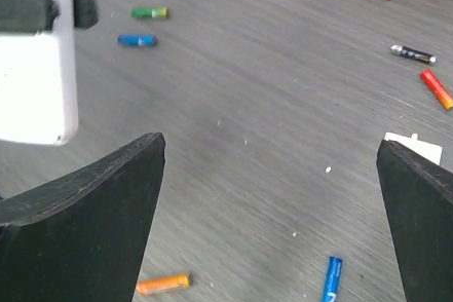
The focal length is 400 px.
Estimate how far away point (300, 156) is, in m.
0.361
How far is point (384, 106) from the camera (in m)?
0.372
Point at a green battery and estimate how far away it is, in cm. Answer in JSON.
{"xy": [142, 12], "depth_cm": 45.5}
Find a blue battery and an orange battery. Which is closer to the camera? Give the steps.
Blue battery: at (335, 264), depth: about 30.8 cm
Orange battery: at (429, 78), depth: about 36.9 cm
Compare the depths: 30.8 < 36.9
Closer: blue battery
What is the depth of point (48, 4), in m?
0.160
